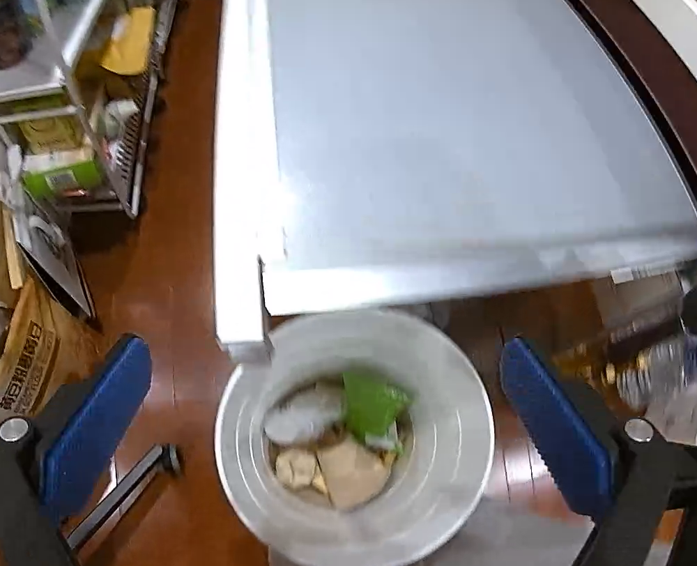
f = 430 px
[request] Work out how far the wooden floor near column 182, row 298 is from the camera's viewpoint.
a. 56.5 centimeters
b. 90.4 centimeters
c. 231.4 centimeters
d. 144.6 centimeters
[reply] b.
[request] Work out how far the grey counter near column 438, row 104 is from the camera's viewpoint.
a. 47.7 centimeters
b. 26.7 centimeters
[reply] b.
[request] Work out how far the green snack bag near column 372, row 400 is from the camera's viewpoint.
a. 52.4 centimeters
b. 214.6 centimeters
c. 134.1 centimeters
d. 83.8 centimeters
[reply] a.
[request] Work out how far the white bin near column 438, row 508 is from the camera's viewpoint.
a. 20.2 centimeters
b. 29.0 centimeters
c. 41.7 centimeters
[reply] c.
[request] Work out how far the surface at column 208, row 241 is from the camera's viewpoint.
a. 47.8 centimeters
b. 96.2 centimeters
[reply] b.
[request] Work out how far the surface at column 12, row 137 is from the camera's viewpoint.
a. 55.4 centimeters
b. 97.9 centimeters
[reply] a.
